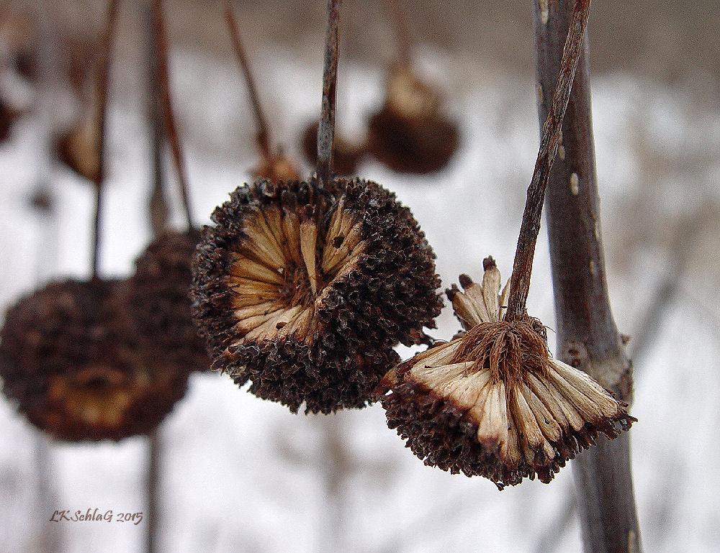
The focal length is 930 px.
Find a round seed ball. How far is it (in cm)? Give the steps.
Position in the image: (312, 289)
Opposite edges: (194, 315), (433, 263)
Size in the image = sqrt((433 - 194)**2 + (315 - 263)**2) = 245 px
Actual size ~ 1.9 cm
Depth = focal length * actual size / size in the image = 930 * 1.9 / 245 = 7.2 cm
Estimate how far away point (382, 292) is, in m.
0.07
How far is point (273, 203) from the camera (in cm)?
7.5
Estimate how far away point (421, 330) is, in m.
0.07
